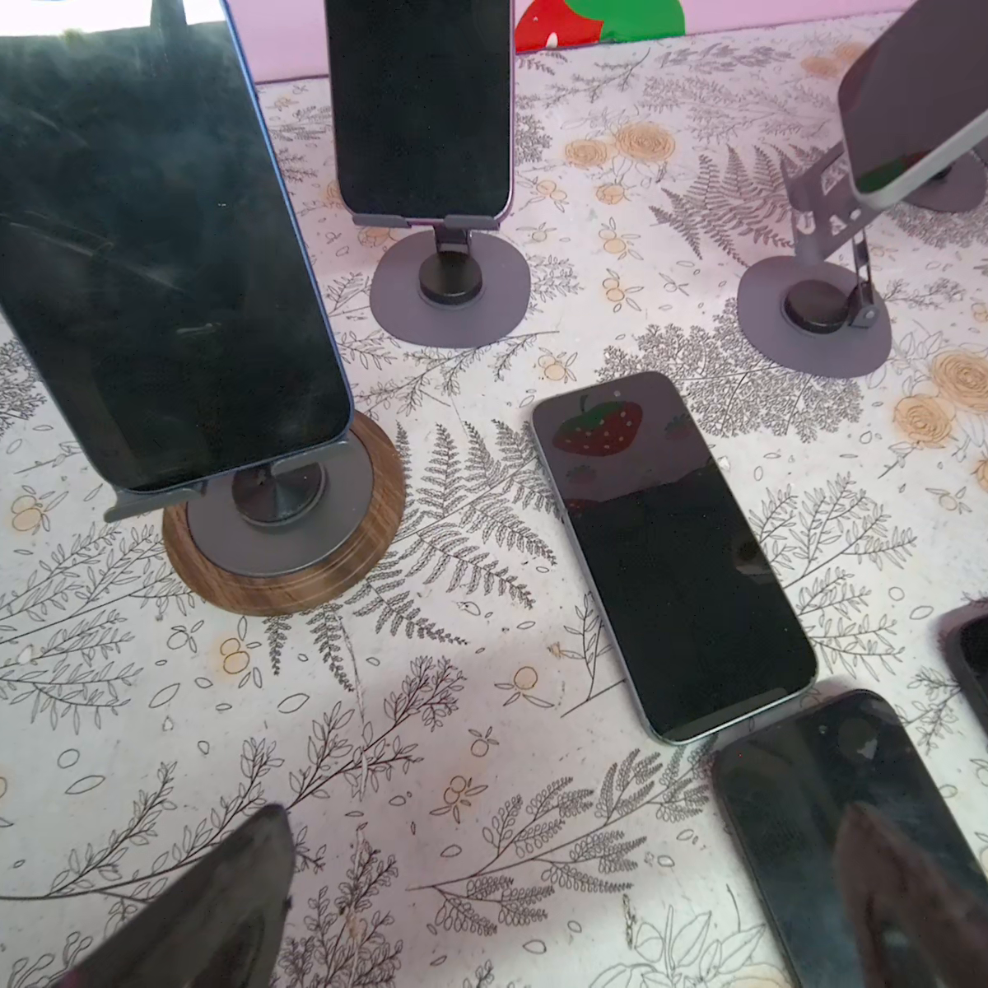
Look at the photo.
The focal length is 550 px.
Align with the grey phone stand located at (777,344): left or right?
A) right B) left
A
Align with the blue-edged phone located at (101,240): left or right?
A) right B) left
B
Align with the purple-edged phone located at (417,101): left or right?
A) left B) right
A
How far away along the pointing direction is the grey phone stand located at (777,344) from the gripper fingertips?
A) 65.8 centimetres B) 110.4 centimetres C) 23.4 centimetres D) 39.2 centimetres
C
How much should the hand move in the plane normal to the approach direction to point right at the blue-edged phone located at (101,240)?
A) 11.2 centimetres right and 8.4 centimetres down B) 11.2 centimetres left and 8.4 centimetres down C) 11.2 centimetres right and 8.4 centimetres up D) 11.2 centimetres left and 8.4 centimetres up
D
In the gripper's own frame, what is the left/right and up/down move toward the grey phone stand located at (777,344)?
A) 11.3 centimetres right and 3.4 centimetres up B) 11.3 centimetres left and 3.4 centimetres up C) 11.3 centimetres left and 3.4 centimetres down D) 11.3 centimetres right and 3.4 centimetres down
A
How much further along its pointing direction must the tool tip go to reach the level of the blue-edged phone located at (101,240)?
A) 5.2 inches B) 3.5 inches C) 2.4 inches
B
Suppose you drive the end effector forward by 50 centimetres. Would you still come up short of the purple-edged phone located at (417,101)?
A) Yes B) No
B
